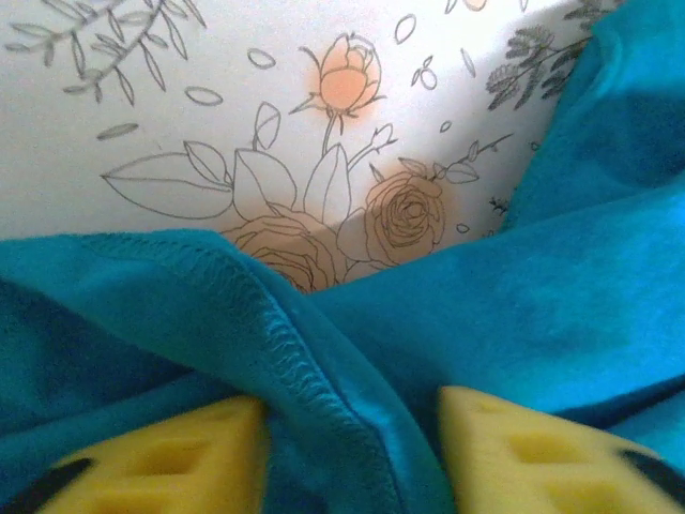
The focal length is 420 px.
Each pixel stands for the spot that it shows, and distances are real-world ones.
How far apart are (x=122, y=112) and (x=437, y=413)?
0.091 meters

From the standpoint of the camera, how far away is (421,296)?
0.095 metres

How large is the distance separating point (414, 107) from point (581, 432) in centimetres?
8.4

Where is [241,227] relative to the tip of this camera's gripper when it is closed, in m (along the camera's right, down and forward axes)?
(-0.026, -0.041, 0.003)

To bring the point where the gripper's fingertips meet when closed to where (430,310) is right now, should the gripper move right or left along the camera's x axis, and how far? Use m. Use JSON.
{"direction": "right", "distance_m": 0.017}

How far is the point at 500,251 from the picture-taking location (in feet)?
0.316

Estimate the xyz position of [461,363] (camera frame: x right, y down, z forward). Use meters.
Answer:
(0.026, 0.024, 0.093)

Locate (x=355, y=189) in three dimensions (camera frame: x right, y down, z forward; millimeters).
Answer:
(2, -18, 108)

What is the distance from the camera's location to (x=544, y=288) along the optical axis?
0.308 ft

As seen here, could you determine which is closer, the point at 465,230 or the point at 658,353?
the point at 658,353

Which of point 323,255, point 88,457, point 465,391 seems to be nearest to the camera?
point 88,457

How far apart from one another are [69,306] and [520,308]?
9.1 centimetres

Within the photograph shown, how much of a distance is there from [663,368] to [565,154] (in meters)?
0.058

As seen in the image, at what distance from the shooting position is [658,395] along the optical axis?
10.4cm

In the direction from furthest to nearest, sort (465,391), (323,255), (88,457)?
(323,255) → (465,391) → (88,457)

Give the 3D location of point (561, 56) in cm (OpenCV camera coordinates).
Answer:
(6.8, -6.4, 13.1)

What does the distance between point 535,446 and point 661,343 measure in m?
0.049

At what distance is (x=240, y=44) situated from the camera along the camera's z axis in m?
0.091

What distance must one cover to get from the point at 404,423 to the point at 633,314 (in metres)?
0.057

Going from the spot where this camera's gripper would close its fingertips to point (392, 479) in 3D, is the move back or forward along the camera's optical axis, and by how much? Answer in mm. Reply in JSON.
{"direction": "back", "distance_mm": 18}

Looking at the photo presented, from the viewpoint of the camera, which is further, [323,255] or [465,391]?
[323,255]

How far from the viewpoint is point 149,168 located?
87mm

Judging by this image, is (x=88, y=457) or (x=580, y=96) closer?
(x=88, y=457)

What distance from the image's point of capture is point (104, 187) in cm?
8.4

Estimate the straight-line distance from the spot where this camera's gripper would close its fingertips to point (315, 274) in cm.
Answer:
3.4

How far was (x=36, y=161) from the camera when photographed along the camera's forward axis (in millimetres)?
79

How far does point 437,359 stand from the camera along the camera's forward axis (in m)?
0.093
